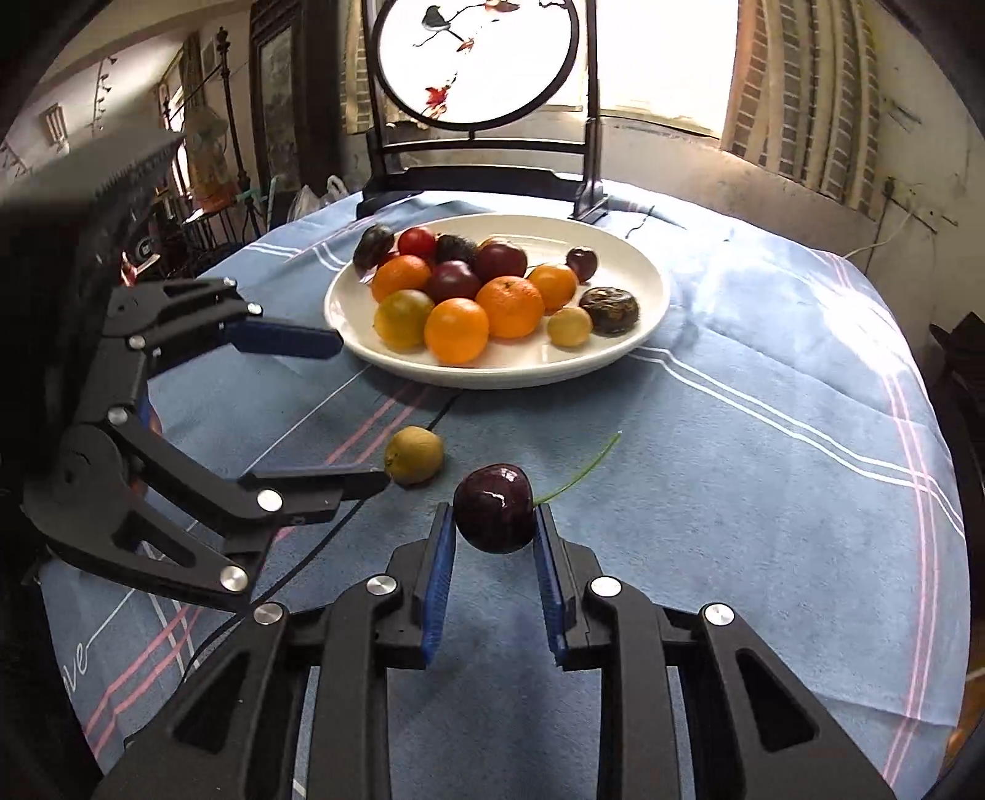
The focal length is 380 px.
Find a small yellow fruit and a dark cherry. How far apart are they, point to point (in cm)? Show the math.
Small yellow fruit: pixel (414, 456), depth ≈ 16.7 cm
Dark cherry: pixel (494, 508), depth ≈ 11.4 cm
Difference in the image plane ≈ 3.7 cm
Depth difference = 16.7 - 11.4 = 5.3 cm
Total distance = sqrt(difference in the image plane^2 + depth difference^2) = sqrt(3.7^2 + 5.3^2) = 6.5 cm
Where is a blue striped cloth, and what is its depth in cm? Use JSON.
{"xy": [770, 431], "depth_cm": 18.8}
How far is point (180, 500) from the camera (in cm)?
7.8
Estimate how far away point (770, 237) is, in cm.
43.6
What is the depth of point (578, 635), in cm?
6.7
